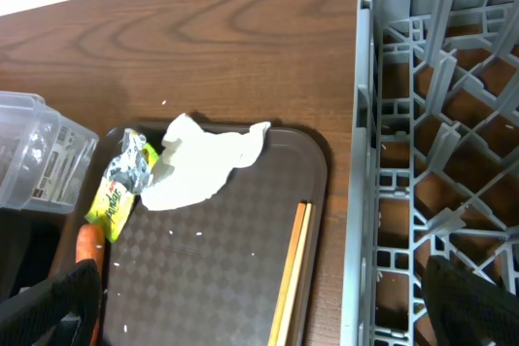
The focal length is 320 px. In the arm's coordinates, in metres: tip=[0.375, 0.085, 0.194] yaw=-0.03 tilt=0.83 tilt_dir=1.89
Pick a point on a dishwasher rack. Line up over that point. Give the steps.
Dishwasher rack: at (411, 39)
Where the gripper would land: (344, 281)
Offset right in the picture: about 0.082 m
Offset up in the picture: about 0.217 m
Picture right, in the arm's axes = (cos(yaw), sin(yaw)) = (cos(-0.03), sin(-0.03)) = (1.000, -0.030)
Picture up, in the arm's axes = (-sin(yaw), cos(yaw)) = (0.030, 1.000)
Move = offset right * picture right + offset up * picture up = 0.082 * (1.000, -0.030) + 0.217 * (0.030, 1.000) = (0.089, 0.215) m
Goal = tip + move = (0.375, 0.085) + (0.089, 0.215) = (0.464, 0.300) m
Distance to move = sqrt(0.089^2 + 0.215^2) = 0.233 m
Lined up to begin with (within 0.02 m)? 0.233 >= 0.02, so no
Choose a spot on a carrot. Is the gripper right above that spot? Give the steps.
Carrot: at (91, 239)
Where the gripper would land: (344, 281)
Offset right in the picture: about -0.270 m
Offset up in the picture: about 0.042 m
Picture right, in the arm's axes = (cos(yaw), sin(yaw)) = (cos(-0.03), sin(-0.03)) = (1.000, -0.030)
Picture up, in the arm's axes = (-sin(yaw), cos(yaw)) = (0.030, 1.000)
Move = offset right * picture right + offset up * picture up = -0.270 * (1.000, -0.030) + 0.042 * (0.030, 1.000) = (-0.269, 0.050) m
Goal = tip + move = (0.375, 0.085) + (-0.269, 0.050) = (0.106, 0.135) m
Distance to move = sqrt((-0.269)^2 + 0.050^2) = 0.274 m
Lined up (within 0.02 m)? 0.274 >= 0.02, so no
